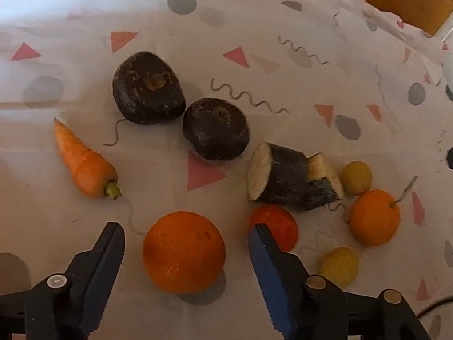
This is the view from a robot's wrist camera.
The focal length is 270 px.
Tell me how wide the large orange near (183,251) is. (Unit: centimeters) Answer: 3.8 centimeters
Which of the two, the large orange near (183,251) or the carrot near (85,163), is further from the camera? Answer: The carrot
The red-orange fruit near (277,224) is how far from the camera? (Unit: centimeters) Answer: 13.8 centimeters
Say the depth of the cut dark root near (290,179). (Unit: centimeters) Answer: 14.5 centimeters
